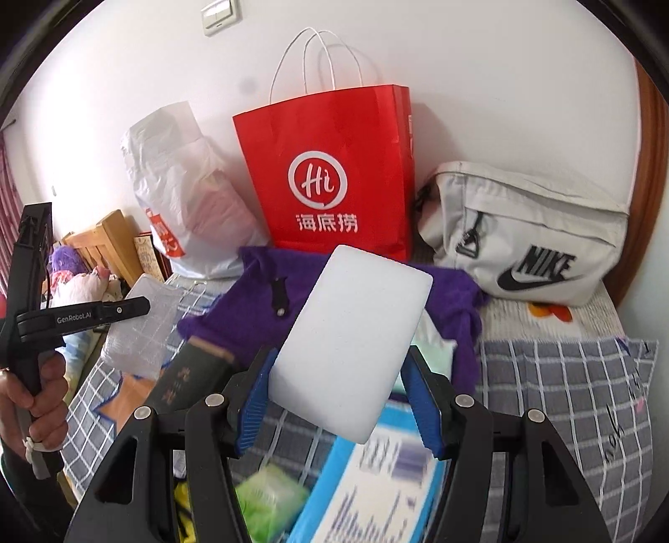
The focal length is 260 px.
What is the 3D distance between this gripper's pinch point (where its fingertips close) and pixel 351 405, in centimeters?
3.7

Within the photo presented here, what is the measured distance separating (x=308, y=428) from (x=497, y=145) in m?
0.47

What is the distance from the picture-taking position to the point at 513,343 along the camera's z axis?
264 mm

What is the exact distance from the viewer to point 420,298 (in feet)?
0.35

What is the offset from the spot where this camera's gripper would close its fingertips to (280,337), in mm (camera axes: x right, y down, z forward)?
(-79, 33, 198)

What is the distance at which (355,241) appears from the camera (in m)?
0.37

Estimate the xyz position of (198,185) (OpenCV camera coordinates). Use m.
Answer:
(-0.219, -0.154, 0.336)

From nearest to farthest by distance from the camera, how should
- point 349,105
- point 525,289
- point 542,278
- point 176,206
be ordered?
point 349,105 < point 542,278 < point 525,289 < point 176,206

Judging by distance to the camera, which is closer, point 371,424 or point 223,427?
point 223,427

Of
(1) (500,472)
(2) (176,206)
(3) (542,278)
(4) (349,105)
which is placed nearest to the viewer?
(1) (500,472)

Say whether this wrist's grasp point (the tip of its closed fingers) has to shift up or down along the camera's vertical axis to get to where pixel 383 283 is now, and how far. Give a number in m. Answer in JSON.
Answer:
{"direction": "up", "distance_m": 0.037}

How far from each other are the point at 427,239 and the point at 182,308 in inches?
16.94

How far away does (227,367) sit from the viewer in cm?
24.3

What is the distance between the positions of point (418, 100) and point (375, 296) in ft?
1.21

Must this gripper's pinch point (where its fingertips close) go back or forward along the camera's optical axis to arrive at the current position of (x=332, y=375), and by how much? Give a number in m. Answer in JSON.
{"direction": "back", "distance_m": 0.031}

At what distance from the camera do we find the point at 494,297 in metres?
0.33

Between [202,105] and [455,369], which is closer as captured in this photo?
[455,369]

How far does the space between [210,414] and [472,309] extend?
28.7cm

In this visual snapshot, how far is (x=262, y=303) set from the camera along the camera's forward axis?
1.247 feet

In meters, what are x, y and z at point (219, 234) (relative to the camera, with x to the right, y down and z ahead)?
(-0.198, -0.083, 0.385)

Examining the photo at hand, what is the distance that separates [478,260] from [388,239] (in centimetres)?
12.9

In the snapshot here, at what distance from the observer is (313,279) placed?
404 millimetres

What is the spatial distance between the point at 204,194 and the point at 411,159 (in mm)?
317

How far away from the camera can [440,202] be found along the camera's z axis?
1.102 feet

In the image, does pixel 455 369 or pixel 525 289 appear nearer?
pixel 455 369

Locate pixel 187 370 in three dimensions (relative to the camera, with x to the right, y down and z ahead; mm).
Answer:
(-165, 94, 233)

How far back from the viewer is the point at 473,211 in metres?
0.29
